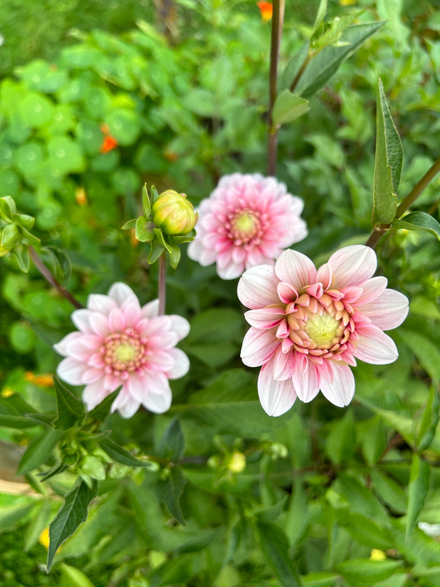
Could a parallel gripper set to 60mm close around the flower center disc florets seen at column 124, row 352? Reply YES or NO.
YES
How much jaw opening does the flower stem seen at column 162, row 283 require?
4mm
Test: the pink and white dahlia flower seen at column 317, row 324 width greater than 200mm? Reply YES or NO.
NO
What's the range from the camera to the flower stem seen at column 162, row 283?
374mm
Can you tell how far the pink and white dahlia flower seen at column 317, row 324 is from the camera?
309mm
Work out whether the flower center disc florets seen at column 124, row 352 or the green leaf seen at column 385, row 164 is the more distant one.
the flower center disc florets
